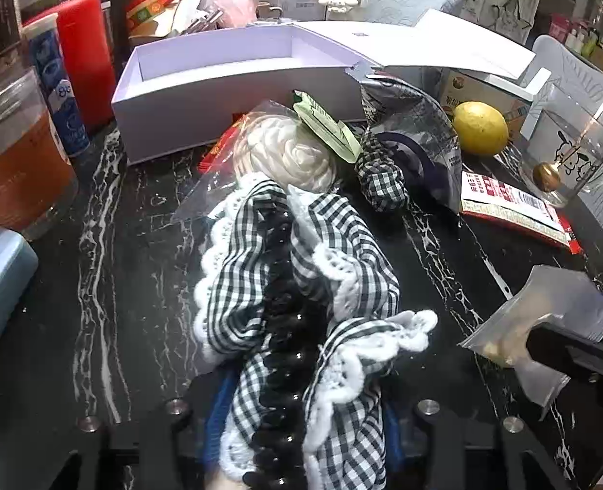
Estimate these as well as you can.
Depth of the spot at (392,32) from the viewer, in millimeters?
about 325 mm
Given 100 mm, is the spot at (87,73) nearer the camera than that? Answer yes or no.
no
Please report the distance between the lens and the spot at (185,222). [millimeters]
about 172 mm
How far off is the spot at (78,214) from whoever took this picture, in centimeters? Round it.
about 17 cm
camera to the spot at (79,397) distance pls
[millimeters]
about 100 mm
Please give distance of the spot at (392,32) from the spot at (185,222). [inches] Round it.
about 15 in
